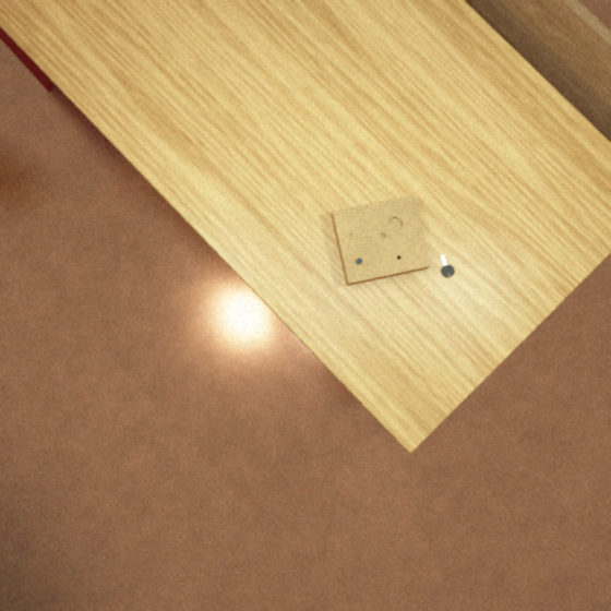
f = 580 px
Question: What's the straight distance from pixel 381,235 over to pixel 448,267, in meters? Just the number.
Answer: 0.147

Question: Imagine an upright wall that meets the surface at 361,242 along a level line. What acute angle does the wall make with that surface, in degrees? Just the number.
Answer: 90

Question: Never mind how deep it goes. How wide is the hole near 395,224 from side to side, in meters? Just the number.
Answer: 0.028

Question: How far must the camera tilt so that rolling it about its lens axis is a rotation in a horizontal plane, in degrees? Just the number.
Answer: 6

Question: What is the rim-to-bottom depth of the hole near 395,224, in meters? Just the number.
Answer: 0.006

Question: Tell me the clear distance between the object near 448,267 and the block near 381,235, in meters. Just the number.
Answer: 0.028

